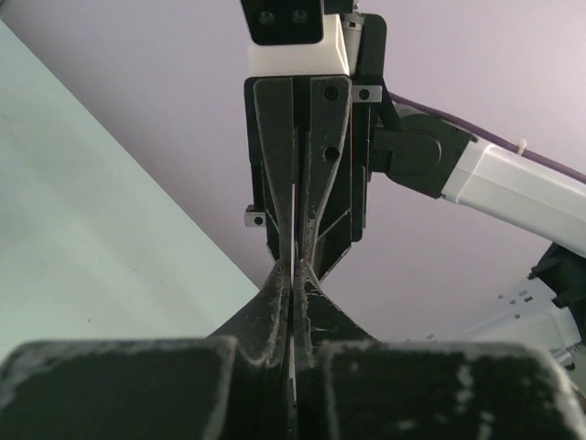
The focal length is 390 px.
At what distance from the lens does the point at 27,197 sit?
0.408 metres

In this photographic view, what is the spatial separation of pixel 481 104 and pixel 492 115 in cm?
2.8

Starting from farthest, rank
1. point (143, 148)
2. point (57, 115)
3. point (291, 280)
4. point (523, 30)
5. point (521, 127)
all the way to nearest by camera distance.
point (143, 148)
point (521, 127)
point (523, 30)
point (57, 115)
point (291, 280)

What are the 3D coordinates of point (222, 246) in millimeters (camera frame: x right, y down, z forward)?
(-134, 49, 746)

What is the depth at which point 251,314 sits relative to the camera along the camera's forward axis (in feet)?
0.301

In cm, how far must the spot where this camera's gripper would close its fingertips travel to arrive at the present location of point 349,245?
9.7

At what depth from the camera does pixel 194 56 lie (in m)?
0.652

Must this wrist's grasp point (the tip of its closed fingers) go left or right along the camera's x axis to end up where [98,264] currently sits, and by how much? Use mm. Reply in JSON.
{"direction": "left", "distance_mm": 210}

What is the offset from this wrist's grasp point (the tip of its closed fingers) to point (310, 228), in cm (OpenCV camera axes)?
(0.9, -1.4, 4.1)

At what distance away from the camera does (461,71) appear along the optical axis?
0.628 meters

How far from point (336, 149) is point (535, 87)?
1.918 ft

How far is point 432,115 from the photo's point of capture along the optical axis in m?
0.298

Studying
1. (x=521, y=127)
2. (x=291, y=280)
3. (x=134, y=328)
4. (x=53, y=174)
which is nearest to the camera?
(x=291, y=280)

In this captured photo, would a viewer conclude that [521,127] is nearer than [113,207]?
No

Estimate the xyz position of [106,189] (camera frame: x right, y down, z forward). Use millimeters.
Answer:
(-250, -41, 529)

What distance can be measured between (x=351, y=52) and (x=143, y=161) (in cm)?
53.2

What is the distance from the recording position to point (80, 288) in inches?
15.18

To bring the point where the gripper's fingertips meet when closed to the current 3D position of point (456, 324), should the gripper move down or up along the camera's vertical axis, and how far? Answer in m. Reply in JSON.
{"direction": "down", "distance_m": 0.099}

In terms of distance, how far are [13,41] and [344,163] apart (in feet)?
2.031

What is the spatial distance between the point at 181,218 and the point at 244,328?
581mm

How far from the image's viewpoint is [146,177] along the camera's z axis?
0.637 m

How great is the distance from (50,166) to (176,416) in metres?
0.528

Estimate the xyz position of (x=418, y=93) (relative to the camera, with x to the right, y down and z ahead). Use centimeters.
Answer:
(20.7, -20.7, 64.3)

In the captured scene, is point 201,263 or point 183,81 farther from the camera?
point 183,81

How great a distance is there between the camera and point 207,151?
0.697m

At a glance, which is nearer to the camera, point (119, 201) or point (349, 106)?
point (349, 106)

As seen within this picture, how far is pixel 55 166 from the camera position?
476 mm
